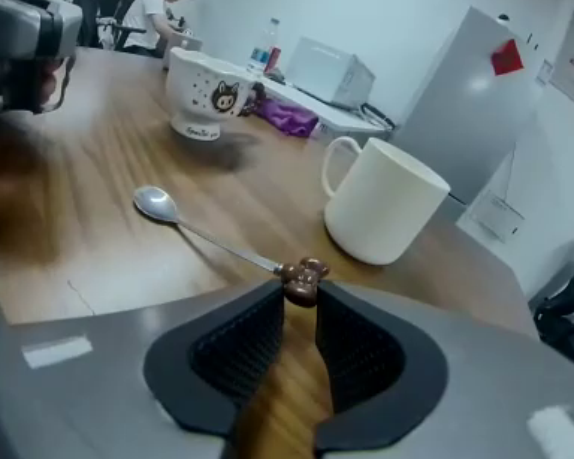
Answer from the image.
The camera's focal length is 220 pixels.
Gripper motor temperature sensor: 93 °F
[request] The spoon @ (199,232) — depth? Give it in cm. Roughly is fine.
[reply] Seen from the camera, the spoon @ (199,232) lies at a depth of 14 cm.
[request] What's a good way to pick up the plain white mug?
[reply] Grip its handle, keeping it upright
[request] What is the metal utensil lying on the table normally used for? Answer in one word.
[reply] Stirring
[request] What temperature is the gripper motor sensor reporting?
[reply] The gripper motor sensor is reporting 93 °F.
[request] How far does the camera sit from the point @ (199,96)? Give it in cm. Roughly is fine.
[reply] Along the camera's viewing axis, the point @ (199,96) is 19 cm out.
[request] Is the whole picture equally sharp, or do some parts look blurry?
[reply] Some parts look blurry, especially toward the edges and in the background.
